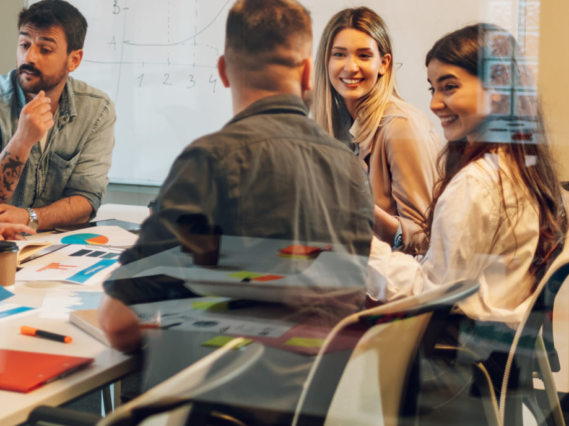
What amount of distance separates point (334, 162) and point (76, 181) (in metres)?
0.80

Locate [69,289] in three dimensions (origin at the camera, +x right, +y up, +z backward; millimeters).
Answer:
(-476, -171, -2314)

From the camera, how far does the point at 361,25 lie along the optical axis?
7.87 ft

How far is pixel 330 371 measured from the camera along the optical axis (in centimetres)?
205

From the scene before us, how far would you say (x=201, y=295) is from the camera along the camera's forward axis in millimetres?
2136

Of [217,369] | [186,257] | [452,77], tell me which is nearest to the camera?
[217,369]

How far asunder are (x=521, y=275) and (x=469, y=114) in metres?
0.39

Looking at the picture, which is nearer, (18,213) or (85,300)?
(85,300)

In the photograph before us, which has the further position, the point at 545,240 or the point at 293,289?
the point at 545,240

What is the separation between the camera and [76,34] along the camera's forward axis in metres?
2.63

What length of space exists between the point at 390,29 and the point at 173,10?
0.51m

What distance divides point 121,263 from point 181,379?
2.55 feet

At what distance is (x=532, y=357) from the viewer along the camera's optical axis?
2.77m

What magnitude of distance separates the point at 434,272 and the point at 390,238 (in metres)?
0.14

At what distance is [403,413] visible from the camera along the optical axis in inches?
86.4

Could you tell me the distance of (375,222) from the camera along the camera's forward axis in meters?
2.26

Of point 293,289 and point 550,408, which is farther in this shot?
point 550,408

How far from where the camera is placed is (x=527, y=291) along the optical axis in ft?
8.62

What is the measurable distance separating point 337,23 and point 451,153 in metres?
0.40

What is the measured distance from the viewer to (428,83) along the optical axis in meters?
2.47

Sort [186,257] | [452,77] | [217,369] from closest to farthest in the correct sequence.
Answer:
[217,369]
[186,257]
[452,77]

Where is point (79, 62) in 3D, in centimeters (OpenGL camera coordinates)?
(-52, 39, -265)

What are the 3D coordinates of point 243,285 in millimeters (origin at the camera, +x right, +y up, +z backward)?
(-85, -145, -2155)
